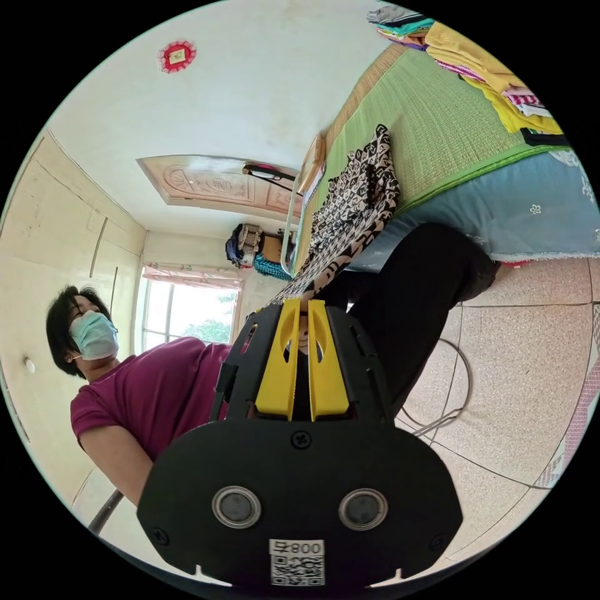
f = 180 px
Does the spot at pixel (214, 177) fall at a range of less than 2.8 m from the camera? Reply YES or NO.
YES
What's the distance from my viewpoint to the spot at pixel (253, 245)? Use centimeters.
240.5
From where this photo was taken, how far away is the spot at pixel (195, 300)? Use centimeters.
306.0
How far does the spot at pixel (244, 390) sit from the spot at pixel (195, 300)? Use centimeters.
365.5
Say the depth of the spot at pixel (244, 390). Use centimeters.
6.3
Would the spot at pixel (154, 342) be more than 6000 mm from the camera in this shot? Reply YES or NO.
NO
